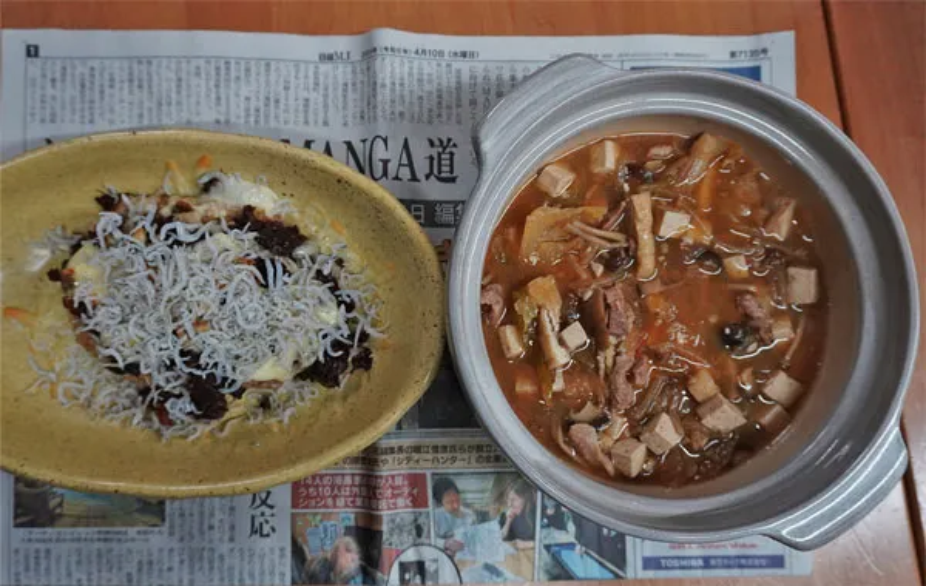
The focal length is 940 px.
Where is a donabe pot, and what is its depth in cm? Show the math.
Position in the image: (852, 273)
Opposite edges: (551, 65), (861, 514)
Size in pixels = sqrt((861 - 551)^2 + (514 - 65)^2) = 546 px
Real size ≈ 26.8 cm
Distance = focal length * real size / size in pixels = 940 * 26.8 / 546 = 46.1 cm
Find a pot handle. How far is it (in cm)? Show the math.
Position in the image: (534, 102)
Opposite edges: (474, 148), (596, 59)
Size in pixels = sqrt((596 - 474)^2 + (148 - 59)^2) = 151 px
Real size ≈ 7.2 cm
Distance = focal length * real size / size in pixels = 940 * 7.2 / 151 = 44.8 cm
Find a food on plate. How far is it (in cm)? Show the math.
Position in the image: (202, 306)
Opposite edges: (8, 315), (375, 293)
Size in pixels = sqrt((375 - 8)^2 + (315 - 293)^2) = 368 px
Real size ≈ 20.1 cm
Distance = focal length * real size / size in pixels = 940 * 20.1 / 368 = 51.3 cm
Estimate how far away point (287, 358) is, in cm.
51.4
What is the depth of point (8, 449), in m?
0.483
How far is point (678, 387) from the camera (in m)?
0.478
